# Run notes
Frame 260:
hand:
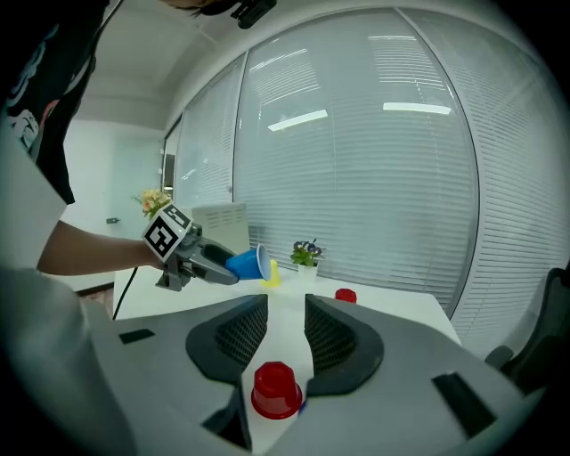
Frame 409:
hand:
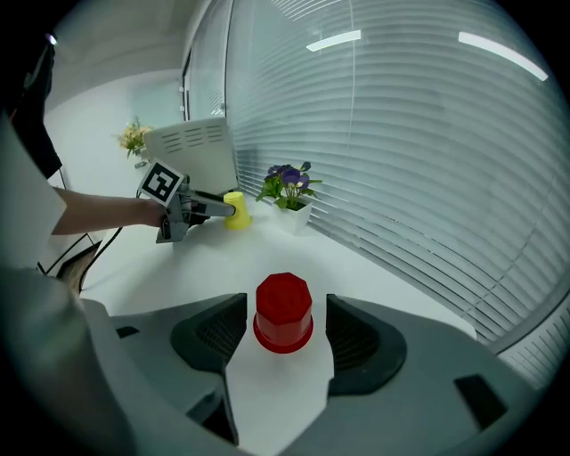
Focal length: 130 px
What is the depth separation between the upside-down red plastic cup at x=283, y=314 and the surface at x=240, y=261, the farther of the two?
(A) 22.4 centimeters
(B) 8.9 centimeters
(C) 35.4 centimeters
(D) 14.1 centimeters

(D) 14.1 centimeters

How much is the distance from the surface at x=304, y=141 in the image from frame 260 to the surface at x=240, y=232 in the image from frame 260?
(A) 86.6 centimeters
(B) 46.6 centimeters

(B) 46.6 centimeters

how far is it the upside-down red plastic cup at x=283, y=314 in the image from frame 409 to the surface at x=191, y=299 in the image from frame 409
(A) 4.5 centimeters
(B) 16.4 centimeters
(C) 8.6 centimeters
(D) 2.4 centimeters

(B) 16.4 centimeters

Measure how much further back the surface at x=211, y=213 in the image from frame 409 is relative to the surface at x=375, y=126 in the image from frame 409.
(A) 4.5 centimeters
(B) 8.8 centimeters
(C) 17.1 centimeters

(B) 8.8 centimeters

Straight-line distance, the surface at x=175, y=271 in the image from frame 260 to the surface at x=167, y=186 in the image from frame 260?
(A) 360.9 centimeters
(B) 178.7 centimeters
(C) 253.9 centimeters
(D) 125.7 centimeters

(C) 253.9 centimeters

